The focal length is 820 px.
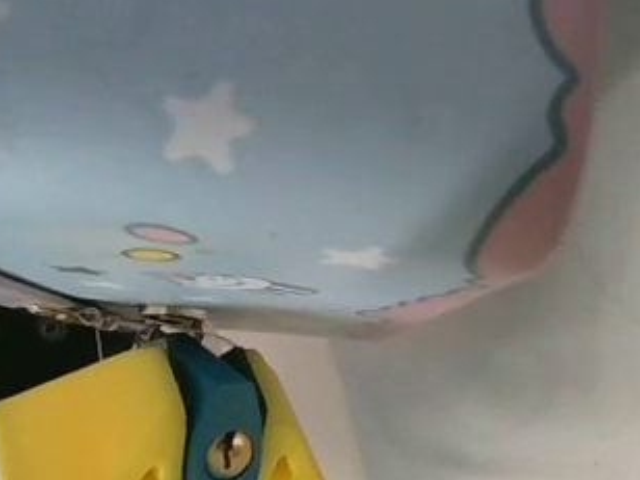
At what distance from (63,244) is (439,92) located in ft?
0.135

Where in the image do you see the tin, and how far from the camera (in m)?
(208, 46), 0.067 m

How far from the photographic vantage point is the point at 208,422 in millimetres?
118

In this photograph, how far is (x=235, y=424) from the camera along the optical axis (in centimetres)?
12.0

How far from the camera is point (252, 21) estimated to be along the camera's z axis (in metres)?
0.066

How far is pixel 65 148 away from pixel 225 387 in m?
0.057

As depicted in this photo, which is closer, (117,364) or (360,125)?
(360,125)

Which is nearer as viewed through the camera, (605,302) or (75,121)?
(75,121)

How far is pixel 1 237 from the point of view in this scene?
81 mm

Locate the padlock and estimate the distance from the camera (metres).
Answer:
(221, 447), 0.120 metres

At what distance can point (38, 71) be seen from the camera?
0.066 meters

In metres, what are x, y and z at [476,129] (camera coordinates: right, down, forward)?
(0.013, -0.009, 0.071)

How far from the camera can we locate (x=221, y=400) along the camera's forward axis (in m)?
0.118

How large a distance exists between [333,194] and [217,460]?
61 mm

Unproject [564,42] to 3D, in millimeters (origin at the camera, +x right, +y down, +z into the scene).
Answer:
(20, -16, 69)

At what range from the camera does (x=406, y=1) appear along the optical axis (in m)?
0.067

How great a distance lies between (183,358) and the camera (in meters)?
0.122

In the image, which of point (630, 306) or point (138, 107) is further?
point (630, 306)

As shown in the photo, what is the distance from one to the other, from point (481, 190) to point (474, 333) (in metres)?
0.183
